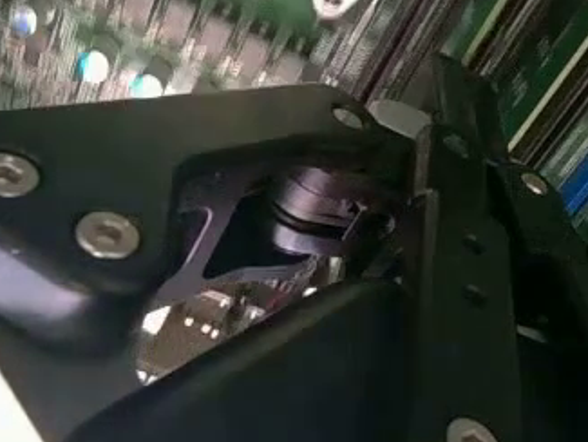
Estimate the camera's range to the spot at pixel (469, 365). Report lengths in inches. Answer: 3.0
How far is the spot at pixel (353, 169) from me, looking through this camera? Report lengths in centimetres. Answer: 12.1
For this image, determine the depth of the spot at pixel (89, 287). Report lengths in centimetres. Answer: 7.4
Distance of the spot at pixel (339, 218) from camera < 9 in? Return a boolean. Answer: true
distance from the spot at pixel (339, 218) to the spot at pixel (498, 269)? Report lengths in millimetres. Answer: 32
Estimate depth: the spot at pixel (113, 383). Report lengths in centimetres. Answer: 7.9
